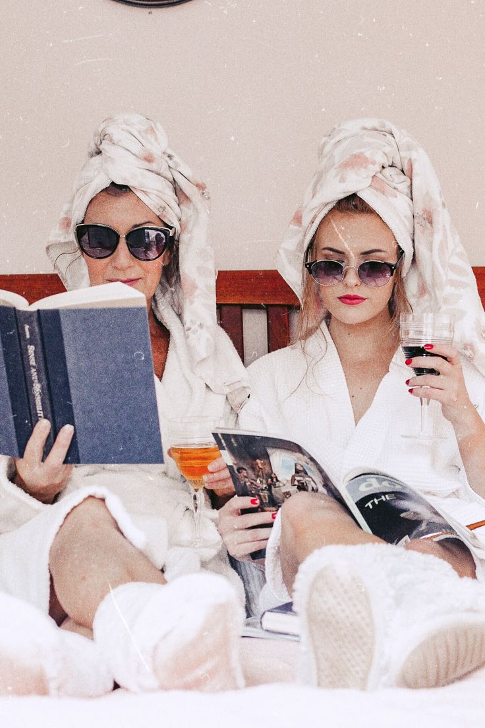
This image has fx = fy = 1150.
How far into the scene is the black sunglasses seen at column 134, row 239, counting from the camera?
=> 1.83 meters
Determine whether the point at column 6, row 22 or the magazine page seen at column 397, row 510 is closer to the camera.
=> the magazine page seen at column 397, row 510
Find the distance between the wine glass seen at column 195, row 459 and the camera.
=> 1.63 meters
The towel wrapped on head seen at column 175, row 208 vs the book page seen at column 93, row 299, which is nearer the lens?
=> the book page
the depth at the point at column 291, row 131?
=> 2.23 meters
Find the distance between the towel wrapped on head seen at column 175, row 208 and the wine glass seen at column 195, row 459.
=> 0.49 meters
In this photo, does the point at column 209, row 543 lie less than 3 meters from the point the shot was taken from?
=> yes
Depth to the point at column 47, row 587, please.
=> 1.42 meters
